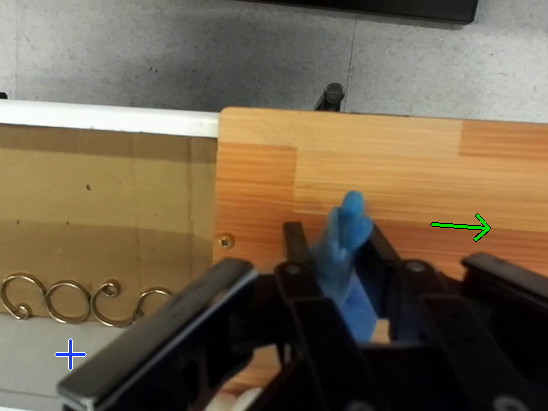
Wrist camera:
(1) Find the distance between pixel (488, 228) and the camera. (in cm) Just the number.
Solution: 19.2
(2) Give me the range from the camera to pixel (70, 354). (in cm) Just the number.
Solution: 29.1
